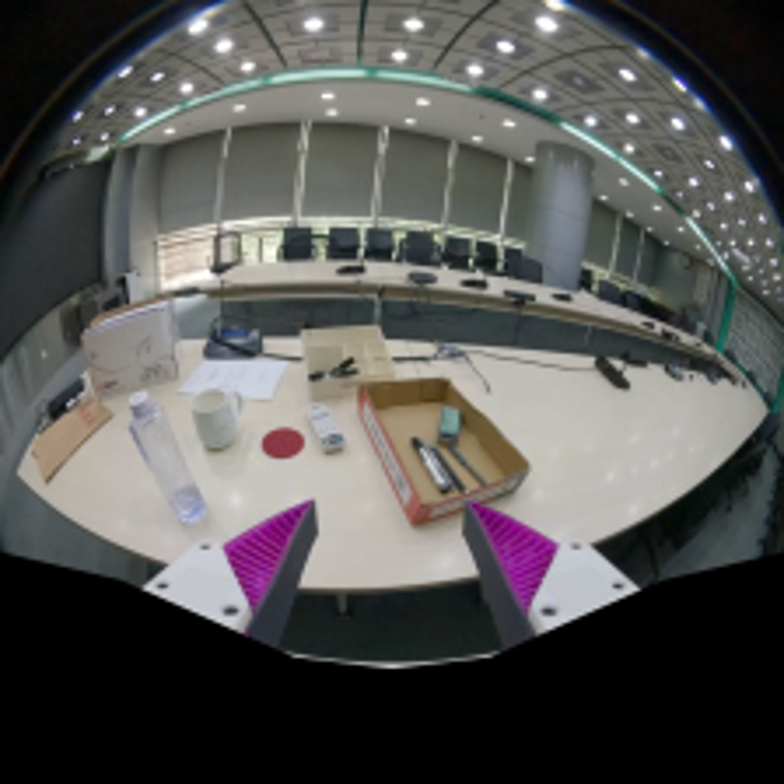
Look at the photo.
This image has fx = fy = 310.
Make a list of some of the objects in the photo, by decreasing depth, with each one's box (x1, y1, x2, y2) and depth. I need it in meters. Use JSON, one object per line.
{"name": "black office chair", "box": [472, 242, 500, 276], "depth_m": 5.434}
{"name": "black office chair", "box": [444, 234, 472, 270], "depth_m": 5.086}
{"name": "black office chair", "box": [399, 231, 441, 266], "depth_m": 4.801}
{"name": "black office chair", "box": [364, 228, 396, 262], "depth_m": 4.722}
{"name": "black office chair", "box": [326, 228, 360, 259], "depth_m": 4.468}
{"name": "black office chair", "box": [280, 228, 315, 262], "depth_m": 4.233}
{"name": "black office chair", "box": [504, 248, 542, 284], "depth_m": 3.453}
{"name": "black office chair", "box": [623, 290, 640, 312], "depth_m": 3.248}
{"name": "black office chair", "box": [598, 280, 620, 304], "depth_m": 3.149}
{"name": "white paper sheet", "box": [178, 360, 287, 399], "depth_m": 0.781}
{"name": "beige divided tray", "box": [301, 326, 396, 402], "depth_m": 0.777}
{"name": "brown cardboard box", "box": [357, 378, 532, 525], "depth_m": 0.732}
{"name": "green small box", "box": [438, 406, 462, 444], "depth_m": 0.646}
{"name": "white remote control", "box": [308, 402, 346, 452], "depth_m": 0.646}
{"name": "red round coaster", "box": [262, 427, 304, 458], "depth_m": 0.594}
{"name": "white mug", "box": [192, 388, 245, 448], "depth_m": 0.503}
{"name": "clear plastic bottle", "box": [130, 392, 206, 525], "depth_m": 0.301}

